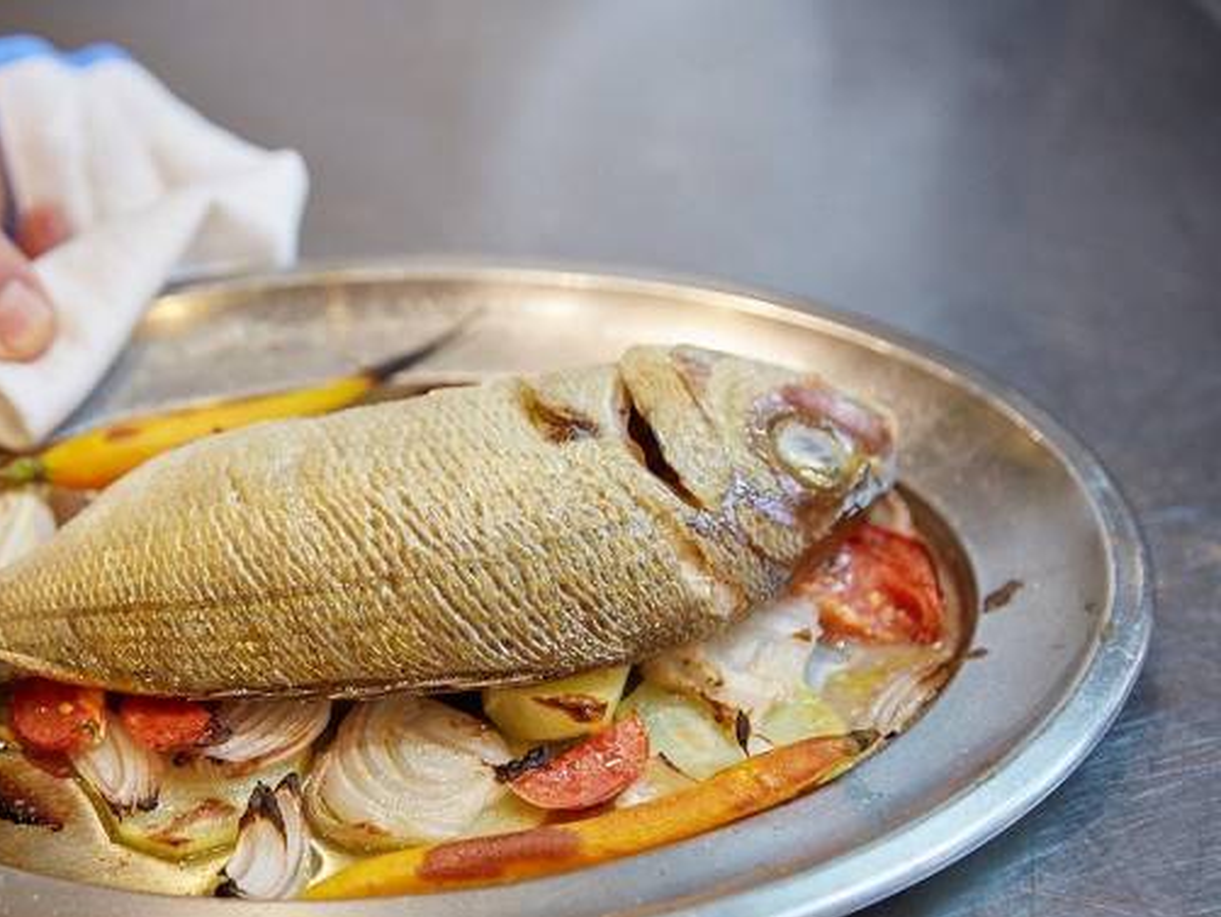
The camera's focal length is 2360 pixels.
How far does the sliced tomato near column 876, row 587 lie from the point of view of this shot, in centimetres? Answer: Around 63.1 cm.
I want to know how far the onion slice near column 404, row 774 is from the camera. (in centimetres) Answer: Around 57.0 cm.
The folded cloth near column 115, row 242 or the charred vegetable piece near column 601, row 830: which one is nearer the camera? Answer: The charred vegetable piece.
What's the spatial distance between the charred vegetable piece near column 601, row 830 and the onion slice near column 404, row 774, in centimetres? Answer: Around 5.3 cm.
distance camera the spot at column 453, row 667
(in centimetres) Answer: Around 56.6 cm.
